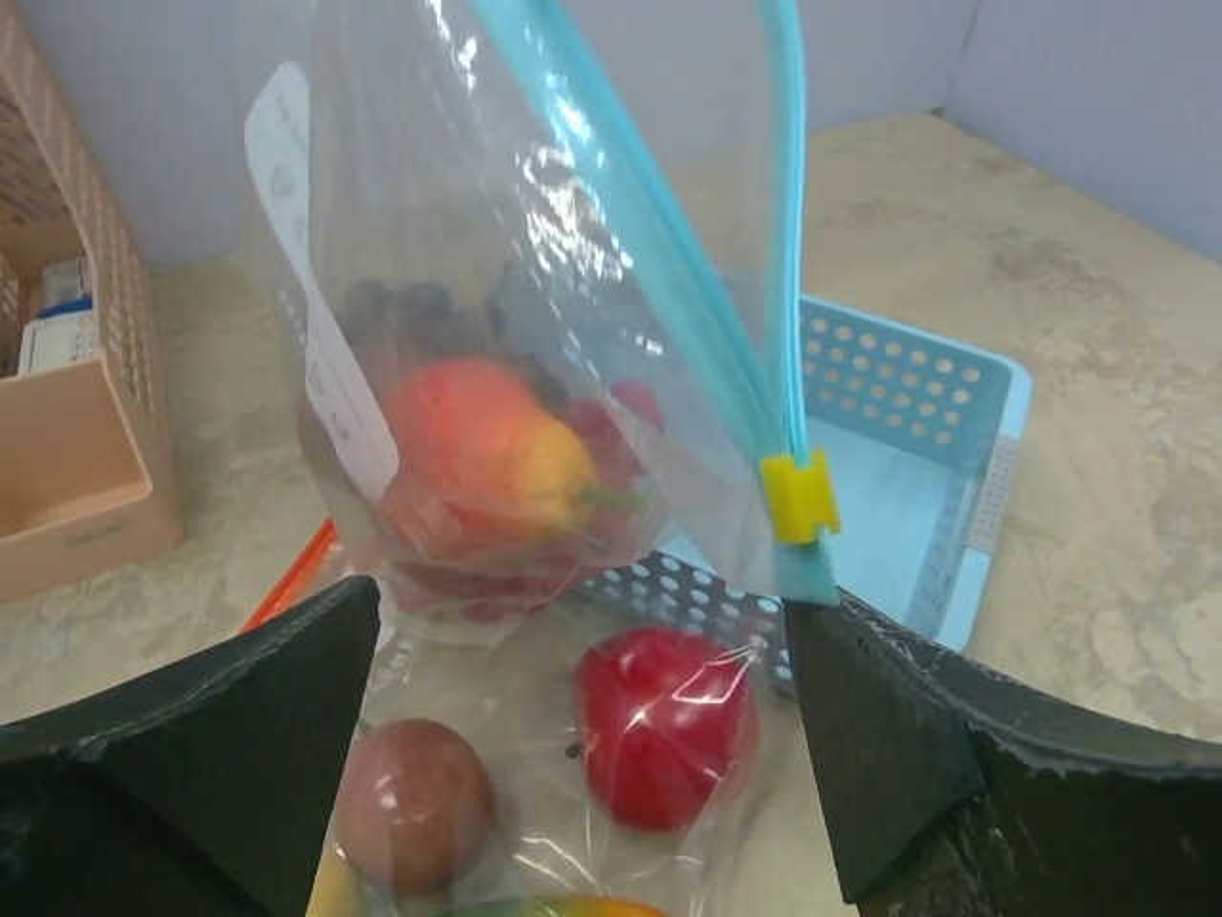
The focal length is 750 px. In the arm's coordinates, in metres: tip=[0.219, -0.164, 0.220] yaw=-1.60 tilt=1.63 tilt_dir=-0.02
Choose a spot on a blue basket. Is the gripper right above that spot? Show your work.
Blue basket: pixel (919, 411)
Where the gripper would land: (592, 895)
Offset right in the picture ≈ 0.190 m
Offset up in the picture ≈ 0.250 m
Picture right, in the arm's axes = (cos(yaw), sin(yaw)) = (cos(-1.60), sin(-1.60)) = (-0.029, -1.000)
Picture up, in the arm's axes = (-sin(yaw), cos(yaw)) = (1.000, -0.029)
Move = offset right × picture right + offset up × picture up = 0.190 × (-0.029, -1.000) + 0.250 × (1.000, -0.029) = (0.244, -0.197) m
Goal = tip + move = (0.219, -0.164) + (0.244, -0.197) = (0.463, -0.361) m
Distance to move = √(0.244² + (-0.197)²) = 0.314 m
Lined up (within 0.02 m)? 0.314 ≥ 0.02, so no
